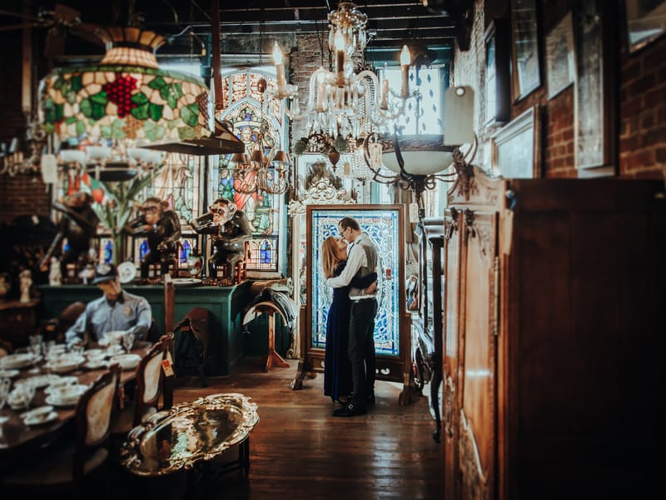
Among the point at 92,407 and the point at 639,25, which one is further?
the point at 92,407

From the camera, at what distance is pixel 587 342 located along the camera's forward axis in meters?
1.72

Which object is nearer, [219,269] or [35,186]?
[35,186]

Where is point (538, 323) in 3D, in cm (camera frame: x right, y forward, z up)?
(74, 173, -27)

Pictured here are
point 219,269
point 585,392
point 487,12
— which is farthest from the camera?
point 219,269

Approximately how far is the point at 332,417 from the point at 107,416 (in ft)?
8.37

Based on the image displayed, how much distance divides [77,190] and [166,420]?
1663 mm

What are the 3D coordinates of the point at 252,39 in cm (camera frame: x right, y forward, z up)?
(-119, 699, 311)

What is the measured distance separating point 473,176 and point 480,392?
993 millimetres

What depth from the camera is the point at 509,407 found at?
173 centimetres

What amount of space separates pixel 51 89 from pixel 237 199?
15.9ft

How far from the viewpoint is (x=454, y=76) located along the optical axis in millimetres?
6610

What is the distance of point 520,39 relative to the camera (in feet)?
10.8

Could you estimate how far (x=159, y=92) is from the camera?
7.08 ft

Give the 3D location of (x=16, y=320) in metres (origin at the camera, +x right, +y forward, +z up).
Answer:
(-1.43, 2.11, -0.32)

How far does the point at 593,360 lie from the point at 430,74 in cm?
615

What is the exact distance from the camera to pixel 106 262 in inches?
93.6

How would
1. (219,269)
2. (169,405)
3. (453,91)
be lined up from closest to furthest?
(453,91) → (169,405) → (219,269)

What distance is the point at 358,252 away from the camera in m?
4.88

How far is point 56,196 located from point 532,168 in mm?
2696

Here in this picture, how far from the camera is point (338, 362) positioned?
16.3ft

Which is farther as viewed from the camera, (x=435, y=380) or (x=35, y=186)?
(x=435, y=380)

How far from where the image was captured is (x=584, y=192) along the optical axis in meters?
1.71
